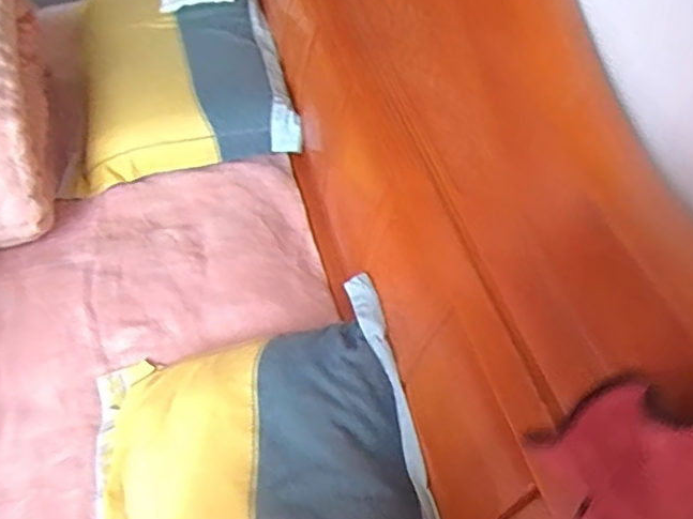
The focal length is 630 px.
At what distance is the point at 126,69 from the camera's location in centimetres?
124.4

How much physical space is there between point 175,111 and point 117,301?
0.404 metres

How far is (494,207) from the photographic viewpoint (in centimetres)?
63.4

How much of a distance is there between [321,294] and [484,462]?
456 mm

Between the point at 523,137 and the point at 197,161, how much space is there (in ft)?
2.439

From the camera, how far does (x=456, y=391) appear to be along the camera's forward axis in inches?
26.26

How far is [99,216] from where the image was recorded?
3.673ft

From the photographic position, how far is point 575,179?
0.523m

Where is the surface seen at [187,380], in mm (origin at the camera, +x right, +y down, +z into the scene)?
(-210, 163, 848)

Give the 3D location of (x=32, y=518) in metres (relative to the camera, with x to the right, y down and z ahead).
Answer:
(-0.382, 0.317, 0.772)

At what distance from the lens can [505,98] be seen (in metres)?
0.622

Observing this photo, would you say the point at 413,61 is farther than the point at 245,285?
No

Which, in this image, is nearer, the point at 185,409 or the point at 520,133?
the point at 520,133

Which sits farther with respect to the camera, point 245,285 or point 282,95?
point 282,95

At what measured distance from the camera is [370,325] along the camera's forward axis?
2.680ft

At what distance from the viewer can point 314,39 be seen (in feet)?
3.695

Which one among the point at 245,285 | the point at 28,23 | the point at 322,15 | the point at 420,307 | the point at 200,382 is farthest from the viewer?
the point at 28,23

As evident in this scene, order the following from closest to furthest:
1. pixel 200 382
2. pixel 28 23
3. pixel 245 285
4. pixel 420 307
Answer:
1. pixel 420 307
2. pixel 200 382
3. pixel 245 285
4. pixel 28 23

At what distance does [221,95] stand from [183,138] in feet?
0.378

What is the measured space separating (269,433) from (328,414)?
7.5 cm

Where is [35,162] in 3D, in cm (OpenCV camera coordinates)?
(-47.3, -14.6, 101.6)

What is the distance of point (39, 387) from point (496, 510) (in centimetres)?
64.7

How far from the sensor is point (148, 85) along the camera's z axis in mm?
1220
